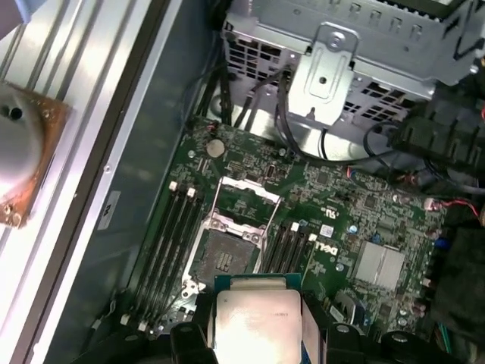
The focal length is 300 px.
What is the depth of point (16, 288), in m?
0.346
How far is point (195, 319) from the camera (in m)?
0.121
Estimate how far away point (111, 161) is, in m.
0.184
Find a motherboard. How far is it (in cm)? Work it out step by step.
Pixel: (245, 208)
Opposite edges: (153, 216), (422, 308)
Size in pixels = √((422 − 153)² + (308 − 216)²) = 284 px
Real size ≈ 30.6 cm
Distance = focal length × real size / size in pixels = 300 × 30.6 / 284 = 32.3 cm
